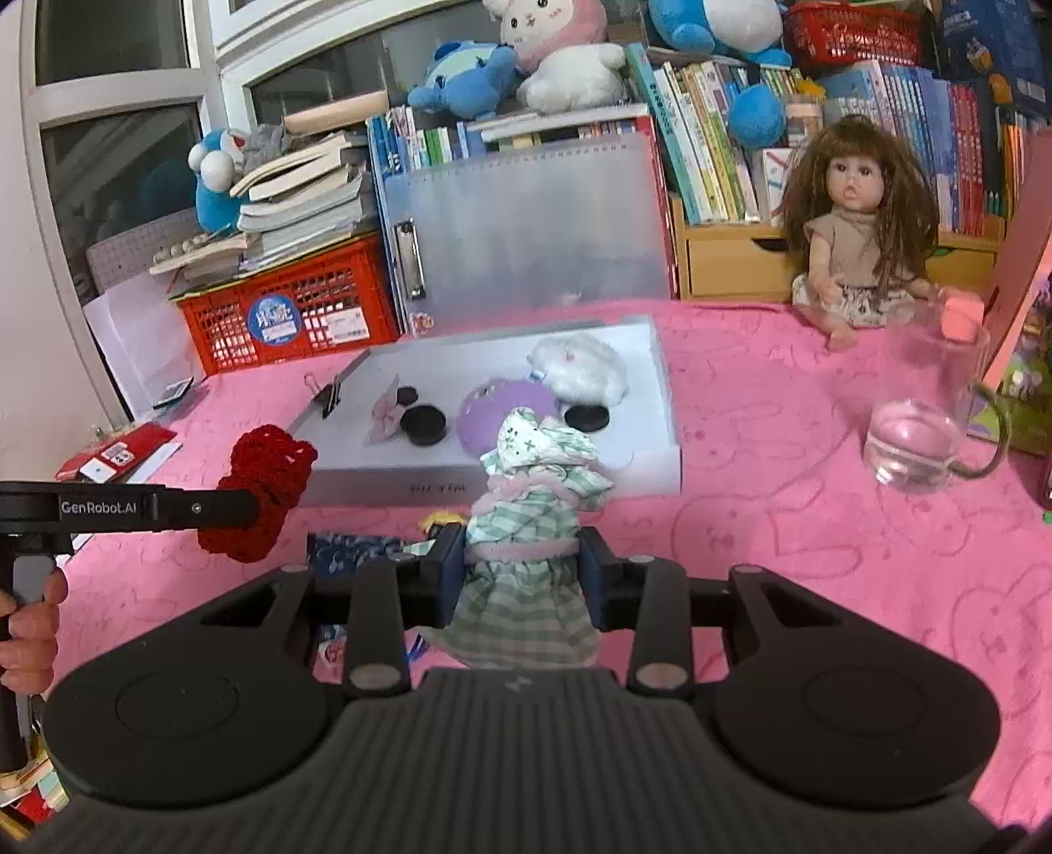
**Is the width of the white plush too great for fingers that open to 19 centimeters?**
no

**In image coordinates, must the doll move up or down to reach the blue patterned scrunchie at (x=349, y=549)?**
down

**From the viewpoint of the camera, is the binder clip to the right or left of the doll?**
left

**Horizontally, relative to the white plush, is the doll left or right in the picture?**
right

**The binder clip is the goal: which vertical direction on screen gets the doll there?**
down

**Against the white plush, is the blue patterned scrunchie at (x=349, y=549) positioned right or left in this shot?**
left

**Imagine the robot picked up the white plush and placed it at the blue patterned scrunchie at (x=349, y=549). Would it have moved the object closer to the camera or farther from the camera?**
closer

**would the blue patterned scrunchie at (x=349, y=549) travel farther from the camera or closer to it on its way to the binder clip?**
farther

